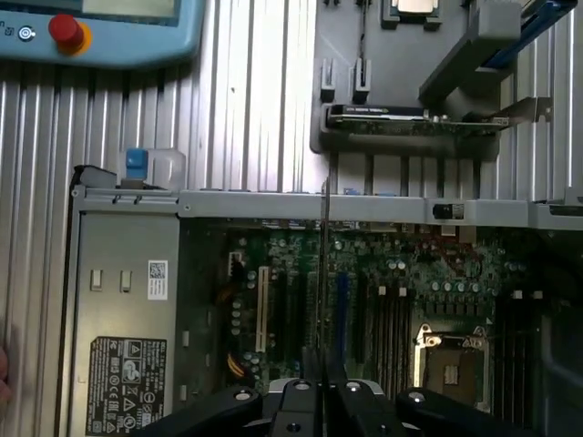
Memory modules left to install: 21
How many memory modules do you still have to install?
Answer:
21 memory modules
Compute the norm of the vector from the holder @ x=410, y=55 to the board @ x=410, y=263.
Answer:
9.1 inches
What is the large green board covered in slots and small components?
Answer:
It is a computer motherboard.
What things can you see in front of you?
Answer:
I can see an open computer chassis with a motherboard, a grey fixture holding parts, a blue-grey device with a red button, and a ridged metal table.
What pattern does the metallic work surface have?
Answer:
Parallel ridges and grooves
